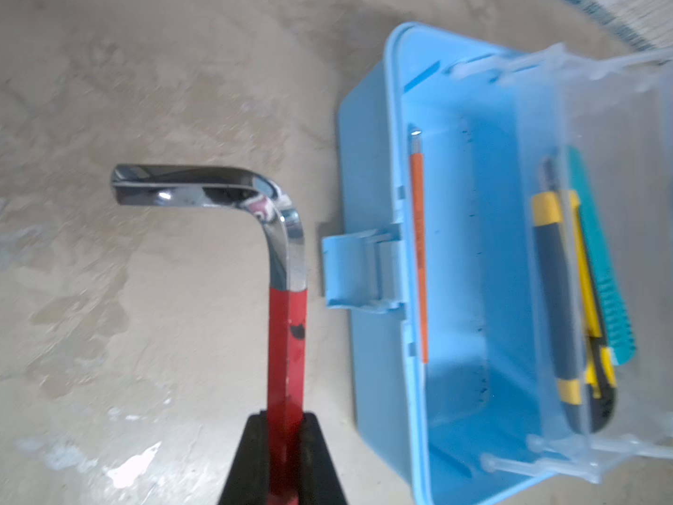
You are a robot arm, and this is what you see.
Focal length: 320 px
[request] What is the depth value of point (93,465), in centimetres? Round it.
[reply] 16cm
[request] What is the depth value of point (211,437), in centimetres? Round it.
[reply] 19cm
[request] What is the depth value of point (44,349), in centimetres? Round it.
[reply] 15cm
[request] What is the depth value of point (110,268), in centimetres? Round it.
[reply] 17cm
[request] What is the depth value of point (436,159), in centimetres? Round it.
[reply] 30cm
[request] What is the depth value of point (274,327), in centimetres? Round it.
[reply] 8cm
